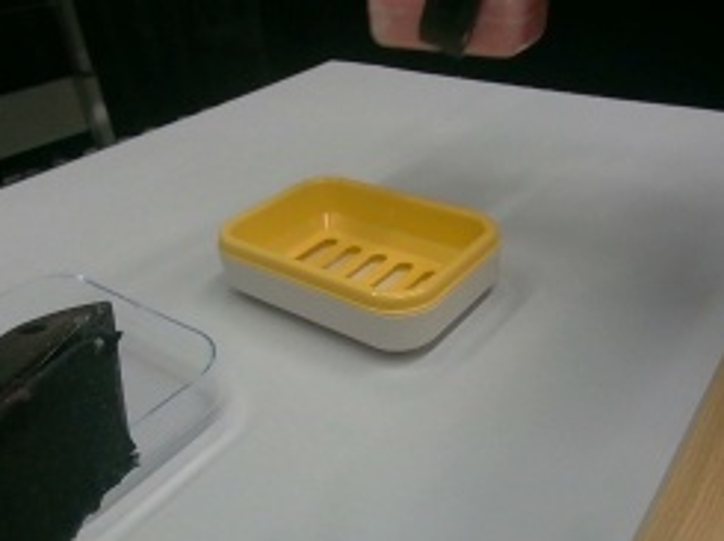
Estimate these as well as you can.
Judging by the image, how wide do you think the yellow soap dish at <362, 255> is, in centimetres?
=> roughly 13.8 centimetres
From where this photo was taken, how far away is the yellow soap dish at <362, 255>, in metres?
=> Approximately 0.357 metres.
